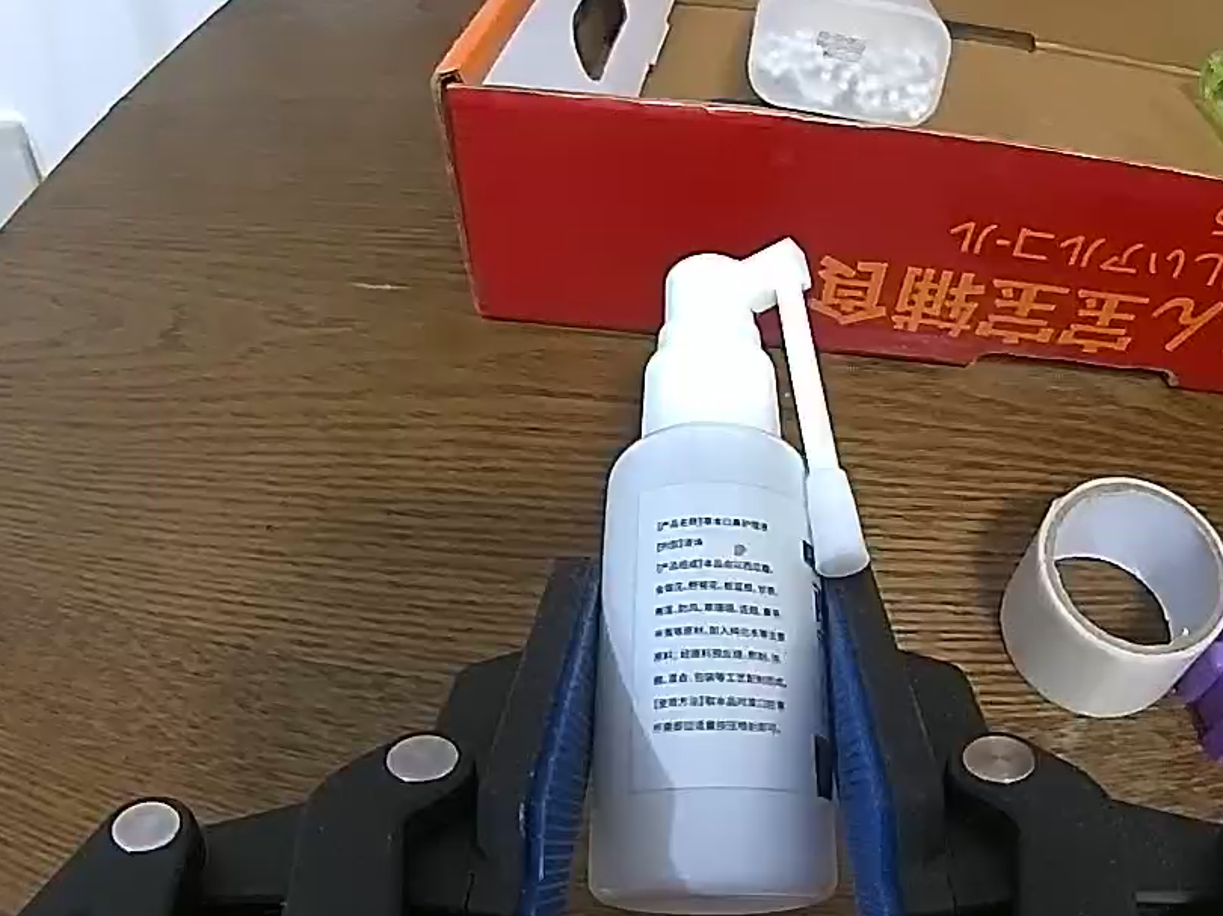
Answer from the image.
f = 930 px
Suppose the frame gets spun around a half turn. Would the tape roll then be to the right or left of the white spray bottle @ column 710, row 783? Left
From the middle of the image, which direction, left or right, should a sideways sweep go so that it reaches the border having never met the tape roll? Left
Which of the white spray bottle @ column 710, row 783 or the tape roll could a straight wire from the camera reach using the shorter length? The white spray bottle
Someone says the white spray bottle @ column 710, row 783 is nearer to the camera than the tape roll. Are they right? Yes
